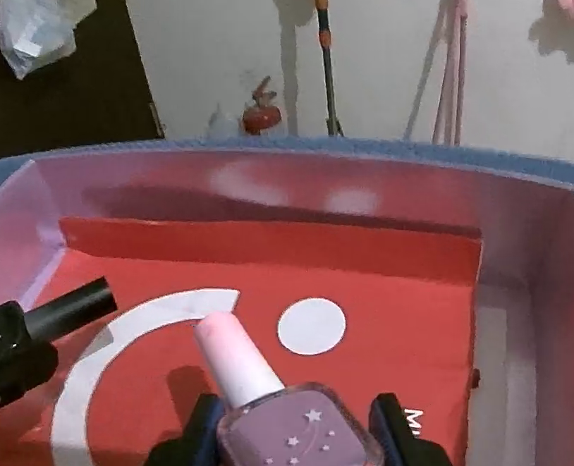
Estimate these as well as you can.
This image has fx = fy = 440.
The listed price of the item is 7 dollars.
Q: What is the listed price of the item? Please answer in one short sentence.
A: The listed price of the item is 7 dollars.
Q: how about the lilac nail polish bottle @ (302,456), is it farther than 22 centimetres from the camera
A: Nope.
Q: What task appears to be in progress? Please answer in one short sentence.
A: A small object is apparently being picked from or placed into an open container.
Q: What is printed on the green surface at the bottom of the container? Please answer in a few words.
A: The surface is red, not green.
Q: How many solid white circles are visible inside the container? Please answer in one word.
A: One
